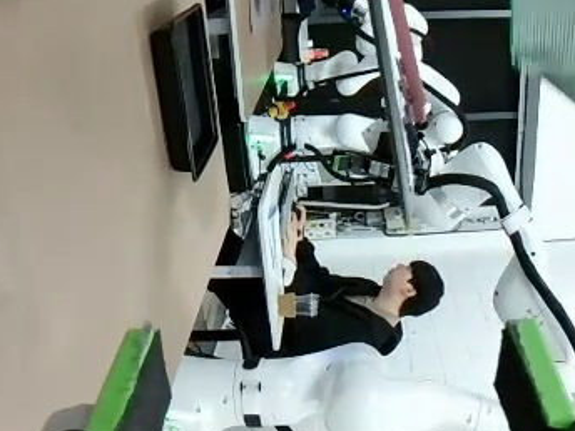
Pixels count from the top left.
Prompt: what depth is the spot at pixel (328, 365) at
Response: Roughly 94.2 cm.

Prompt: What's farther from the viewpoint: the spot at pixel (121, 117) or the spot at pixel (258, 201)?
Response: The spot at pixel (258, 201).

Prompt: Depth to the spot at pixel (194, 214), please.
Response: Roughly 77.3 cm.

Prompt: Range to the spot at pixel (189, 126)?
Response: Roughly 66.3 cm.

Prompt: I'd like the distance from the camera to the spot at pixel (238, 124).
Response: Roughly 186.0 cm.

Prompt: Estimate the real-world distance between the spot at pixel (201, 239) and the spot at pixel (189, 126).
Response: Roughly 19.4 cm.

